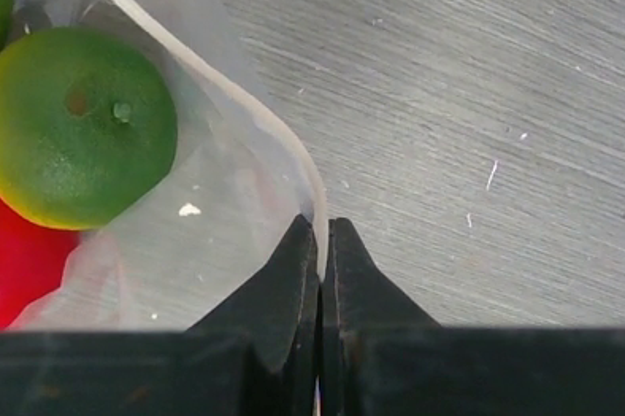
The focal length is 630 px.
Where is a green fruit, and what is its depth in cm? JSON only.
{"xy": [70, 115], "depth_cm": 21.1}
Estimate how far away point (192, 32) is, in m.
0.28
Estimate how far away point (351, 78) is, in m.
0.30
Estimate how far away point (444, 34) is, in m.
0.29
